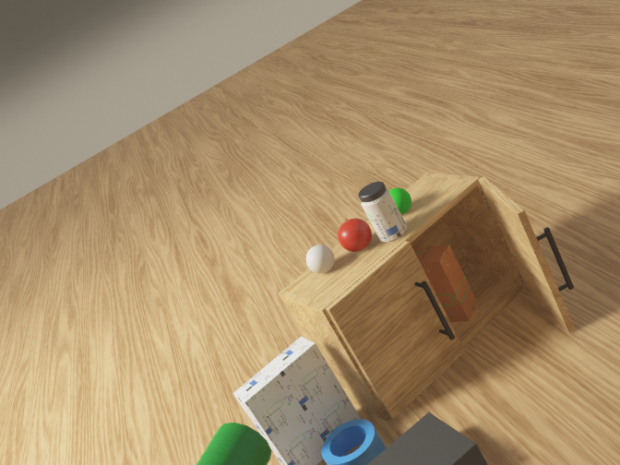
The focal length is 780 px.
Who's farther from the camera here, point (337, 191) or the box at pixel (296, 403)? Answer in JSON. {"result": "point (337, 191)"}
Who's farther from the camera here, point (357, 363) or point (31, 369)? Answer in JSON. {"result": "point (31, 369)"}
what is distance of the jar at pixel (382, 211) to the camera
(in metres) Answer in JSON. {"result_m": 1.50}
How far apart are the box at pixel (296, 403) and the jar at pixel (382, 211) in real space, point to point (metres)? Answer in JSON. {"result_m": 0.40}
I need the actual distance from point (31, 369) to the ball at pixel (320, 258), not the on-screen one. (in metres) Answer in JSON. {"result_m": 1.55}
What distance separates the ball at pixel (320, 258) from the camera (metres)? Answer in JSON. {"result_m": 1.53}
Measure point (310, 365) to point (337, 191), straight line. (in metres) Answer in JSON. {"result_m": 1.29}
